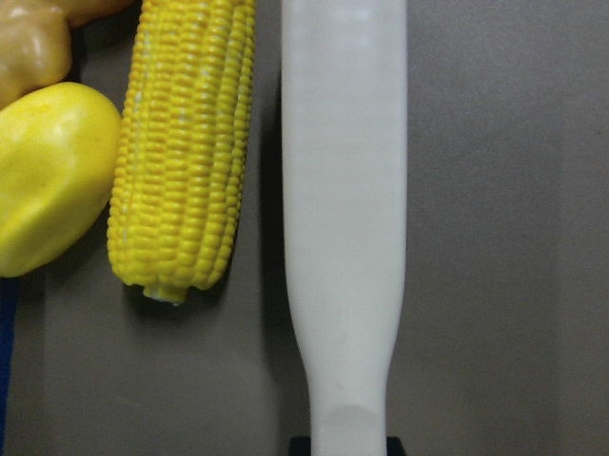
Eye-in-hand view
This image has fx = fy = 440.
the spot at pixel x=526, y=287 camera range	19.1cm
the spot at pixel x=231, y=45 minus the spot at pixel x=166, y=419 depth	-4.7cm
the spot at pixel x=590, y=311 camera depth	18.8cm
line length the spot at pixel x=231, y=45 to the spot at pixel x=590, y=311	18.5cm
